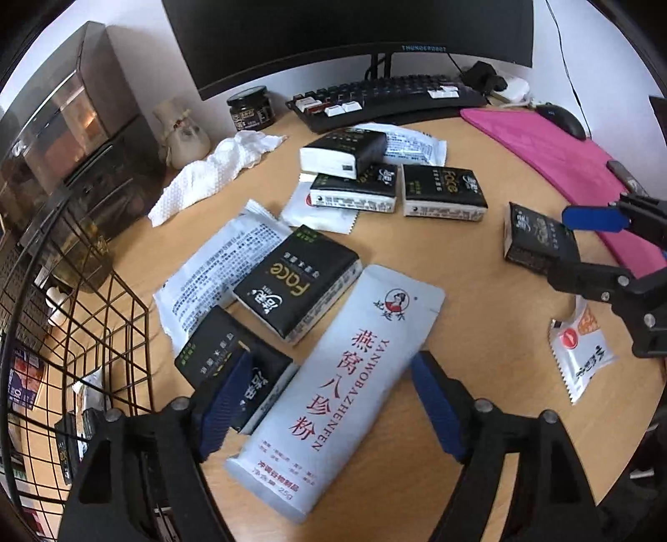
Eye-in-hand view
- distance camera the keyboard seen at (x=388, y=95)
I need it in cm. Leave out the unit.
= 28.1
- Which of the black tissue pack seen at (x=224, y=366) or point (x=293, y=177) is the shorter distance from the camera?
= black tissue pack seen at (x=224, y=366)
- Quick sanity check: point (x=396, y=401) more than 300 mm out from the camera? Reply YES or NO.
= NO
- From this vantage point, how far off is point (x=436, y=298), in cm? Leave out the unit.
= 13.9
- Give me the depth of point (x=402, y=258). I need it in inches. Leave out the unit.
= 6.4
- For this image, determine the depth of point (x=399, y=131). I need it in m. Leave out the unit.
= 0.199
